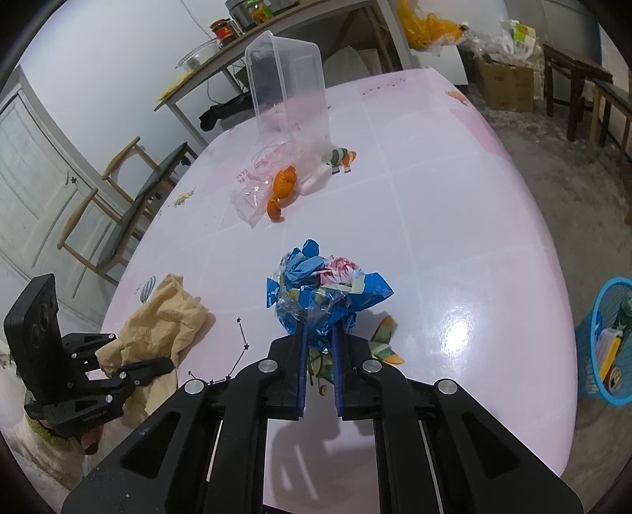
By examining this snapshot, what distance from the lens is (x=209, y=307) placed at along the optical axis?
0.190 m

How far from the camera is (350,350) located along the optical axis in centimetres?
9.0

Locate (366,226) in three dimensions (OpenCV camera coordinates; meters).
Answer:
(0.031, -0.024, 0.170)

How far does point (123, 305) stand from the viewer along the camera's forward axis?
27.7cm

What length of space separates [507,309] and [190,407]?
0.480 feet

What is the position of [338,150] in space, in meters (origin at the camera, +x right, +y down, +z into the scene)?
(0.018, -0.120, 0.245)

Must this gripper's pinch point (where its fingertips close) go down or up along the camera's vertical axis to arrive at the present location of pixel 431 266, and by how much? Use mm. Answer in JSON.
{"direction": "up", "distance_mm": 33}

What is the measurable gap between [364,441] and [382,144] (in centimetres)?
24.5

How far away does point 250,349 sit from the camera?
0.151 metres

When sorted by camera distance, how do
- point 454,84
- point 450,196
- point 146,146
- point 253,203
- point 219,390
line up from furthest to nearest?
point 146,146 → point 454,84 → point 253,203 → point 450,196 → point 219,390

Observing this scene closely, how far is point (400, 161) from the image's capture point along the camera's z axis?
197 millimetres

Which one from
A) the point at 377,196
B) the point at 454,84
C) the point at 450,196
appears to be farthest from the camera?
the point at 454,84

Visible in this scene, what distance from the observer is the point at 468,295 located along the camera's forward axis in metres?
0.114

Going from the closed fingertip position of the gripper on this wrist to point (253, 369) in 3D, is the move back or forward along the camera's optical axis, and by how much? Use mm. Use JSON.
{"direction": "back", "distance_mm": 53}

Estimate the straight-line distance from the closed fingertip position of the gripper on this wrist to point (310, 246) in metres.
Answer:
0.045

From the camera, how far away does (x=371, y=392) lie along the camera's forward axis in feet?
0.230

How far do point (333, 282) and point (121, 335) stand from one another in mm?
188

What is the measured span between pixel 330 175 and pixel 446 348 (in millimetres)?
181

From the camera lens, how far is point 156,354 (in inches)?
6.38

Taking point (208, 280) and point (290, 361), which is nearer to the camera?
point (290, 361)

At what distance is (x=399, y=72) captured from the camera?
346 millimetres

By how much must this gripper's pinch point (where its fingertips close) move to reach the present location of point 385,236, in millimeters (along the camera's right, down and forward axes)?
(41, -53, 29)

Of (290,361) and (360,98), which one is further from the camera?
(360,98)

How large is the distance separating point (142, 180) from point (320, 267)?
5.526 feet

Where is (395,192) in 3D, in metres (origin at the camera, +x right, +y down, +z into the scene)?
(0.057, -0.053, 0.178)

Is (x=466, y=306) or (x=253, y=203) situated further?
(x=253, y=203)

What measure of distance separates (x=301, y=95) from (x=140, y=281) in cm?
32.7
